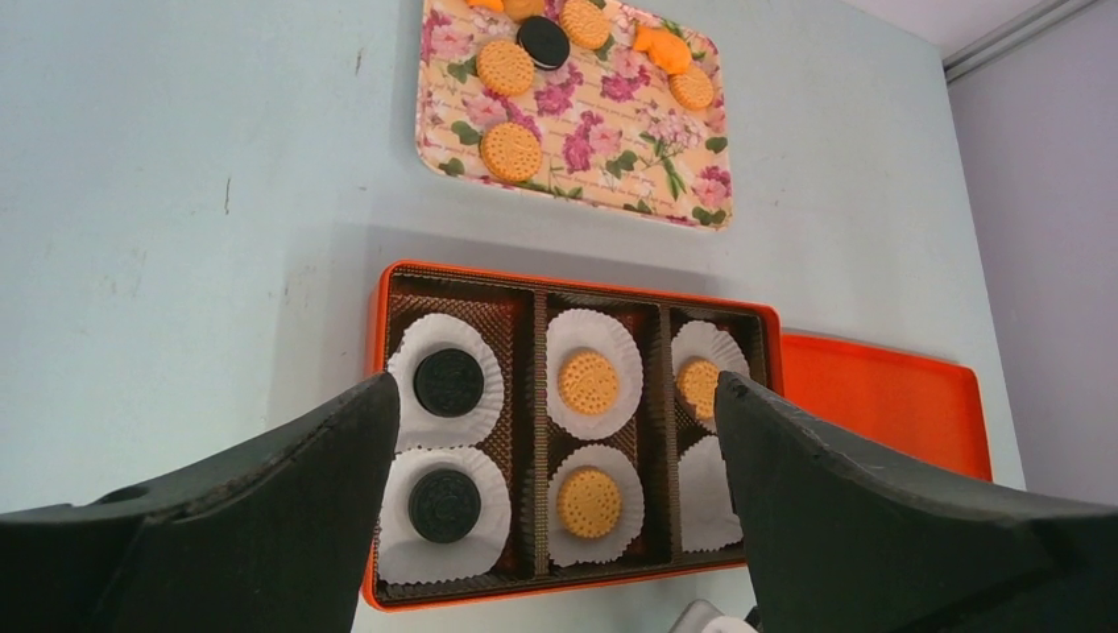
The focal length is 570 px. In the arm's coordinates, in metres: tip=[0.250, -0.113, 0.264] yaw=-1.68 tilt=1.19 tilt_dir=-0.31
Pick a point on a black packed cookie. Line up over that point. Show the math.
Black packed cookie: pixel (444, 501)
Where the gripper would land: (388, 437)
Error right in the picture ~ 0.036 m
Error up in the picture ~ -0.040 m
Picture right, in the arm's axes = (cos(yaw), sin(yaw)) = (cos(-1.68), sin(-1.68)) = (-0.109, -0.994)
Picture up, in the arm's axes = (-sin(yaw), cos(yaw)) = (0.994, -0.109)
Move = error right * picture right + error up * picture up = 0.036 * (-0.109, -0.994) + (-0.040) * (0.994, -0.109) = (-0.044, -0.031) m
New position = tip + move = (0.250, -0.113) + (-0.044, -0.031) = (0.206, -0.144) m
Distance to move = sqrt((-0.044)**2 + (-0.031)**2) = 0.054 m
Lined up already (within 0.02 m)? 0.054 >= 0.02, so no
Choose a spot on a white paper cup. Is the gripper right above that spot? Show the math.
White paper cup: pixel (437, 332)
Where the gripper would land: (388, 437)
Error right in the picture ~ 0.025 m
Error up in the picture ~ 0.070 m
Picture right, in the arm's axes = (cos(yaw), sin(yaw)) = (cos(-1.68), sin(-1.68)) = (-0.109, -0.994)
Picture up, in the arm's axes = (-sin(yaw), cos(yaw)) = (0.994, -0.109)
Move = error right * picture right + error up * picture up = 0.025 * (-0.109, -0.994) + 0.070 * (0.994, -0.109) = (0.067, -0.032) m
New position = tip + move = (0.250, -0.113) + (0.067, -0.032) = (0.317, -0.145) m
Distance to move = sqrt(0.067**2 + (-0.032)**2) = 0.074 m
Lined up (within 0.02 m)? 0.074 >= 0.02, so no
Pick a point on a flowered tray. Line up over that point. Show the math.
Flowered tray: pixel (634, 150)
Where the gripper would land: (388, 437)
Error right in the picture ~ 0.195 m
Error up in the picture ~ 0.258 m
Picture right, in the arm's axes = (cos(yaw), sin(yaw)) = (cos(-1.68), sin(-1.68)) = (-0.109, -0.994)
Picture up, in the arm's axes = (-sin(yaw), cos(yaw)) = (0.994, -0.109)
Move = error right * picture right + error up * picture up = 0.195 * (-0.109, -0.994) + 0.258 * (0.994, -0.109) = (0.235, -0.222) m
New position = tip + move = (0.250, -0.113) + (0.235, -0.222) = (0.485, -0.335) m
Distance to move = sqrt(0.235**2 + (-0.222)**2) = 0.323 m
Lined up already (within 0.02 m)? 0.323 >= 0.02, so no
